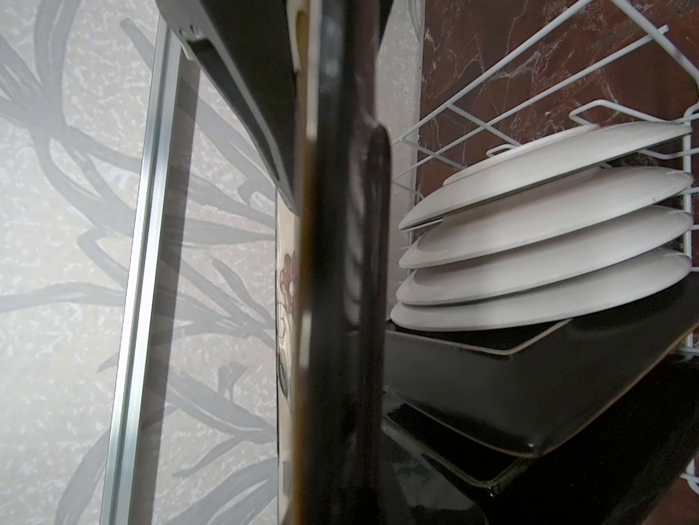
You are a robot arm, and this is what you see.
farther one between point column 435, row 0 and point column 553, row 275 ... point column 435, row 0
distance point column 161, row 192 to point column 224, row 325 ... 7.2 in
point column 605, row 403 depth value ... 5.5 in
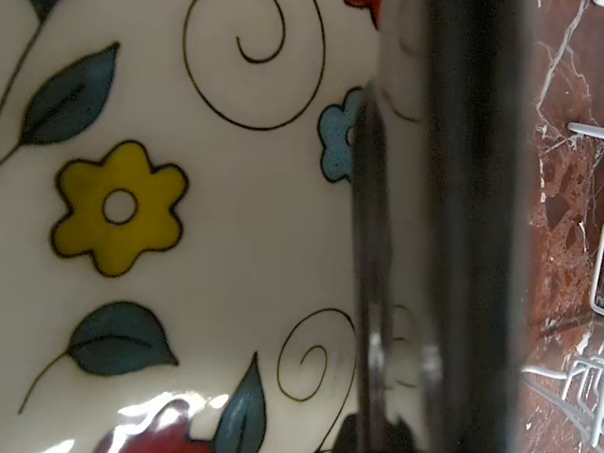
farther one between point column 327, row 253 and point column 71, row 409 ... point column 327, row 253
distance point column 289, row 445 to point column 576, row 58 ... 9.8 in
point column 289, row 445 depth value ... 7.6 in
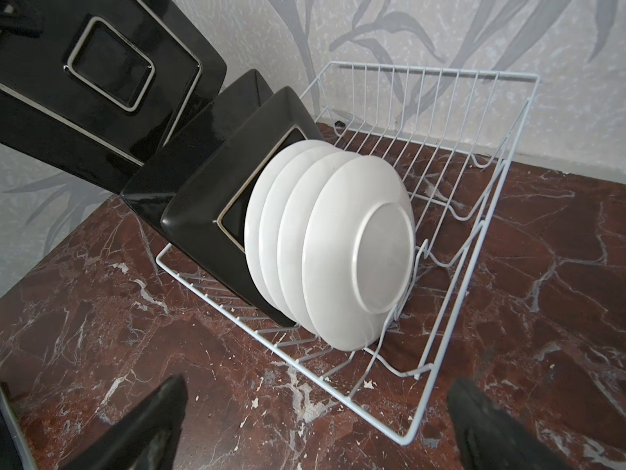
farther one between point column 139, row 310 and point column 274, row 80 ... point column 274, row 80
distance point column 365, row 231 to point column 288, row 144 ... 4.9 in
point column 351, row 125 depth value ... 23.4 in
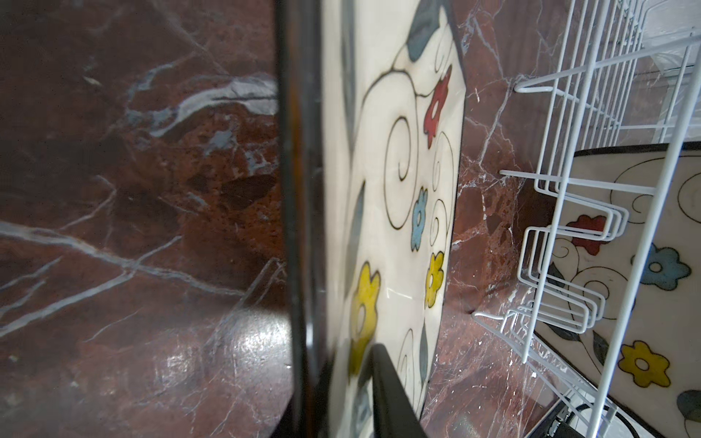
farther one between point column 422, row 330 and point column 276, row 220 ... point column 422, row 330
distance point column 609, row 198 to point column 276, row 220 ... 12.4 in
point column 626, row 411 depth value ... 8.5 in
